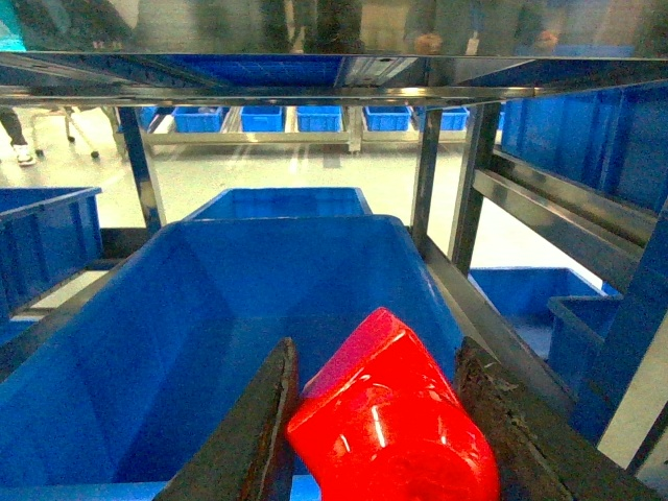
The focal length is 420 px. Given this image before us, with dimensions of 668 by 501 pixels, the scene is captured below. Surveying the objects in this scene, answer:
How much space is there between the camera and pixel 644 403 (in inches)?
12.29

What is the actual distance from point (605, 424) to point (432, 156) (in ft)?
2.416

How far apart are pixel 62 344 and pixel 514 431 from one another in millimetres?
363

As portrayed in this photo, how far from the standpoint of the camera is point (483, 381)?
0.258 ft

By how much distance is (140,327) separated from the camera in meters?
0.462

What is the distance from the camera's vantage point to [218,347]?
0.598 meters

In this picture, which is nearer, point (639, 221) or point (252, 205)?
point (639, 221)

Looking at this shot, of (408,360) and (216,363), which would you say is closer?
(408,360)

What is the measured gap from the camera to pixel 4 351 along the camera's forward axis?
556 mm

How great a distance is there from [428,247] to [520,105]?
1.249ft

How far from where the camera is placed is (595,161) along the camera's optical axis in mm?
647

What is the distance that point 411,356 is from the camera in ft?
0.261

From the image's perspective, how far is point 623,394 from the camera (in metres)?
0.310

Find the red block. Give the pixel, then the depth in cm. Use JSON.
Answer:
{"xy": [391, 428], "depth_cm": 7.0}

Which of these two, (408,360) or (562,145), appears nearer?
(408,360)

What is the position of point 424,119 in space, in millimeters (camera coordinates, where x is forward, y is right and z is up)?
(939, 186, 314)

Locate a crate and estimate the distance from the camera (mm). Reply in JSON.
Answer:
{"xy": [189, 334], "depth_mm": 611}

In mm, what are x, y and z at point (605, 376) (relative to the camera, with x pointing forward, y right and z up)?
(326, 208, -93)

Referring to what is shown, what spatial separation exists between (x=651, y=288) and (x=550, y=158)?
1.927 ft
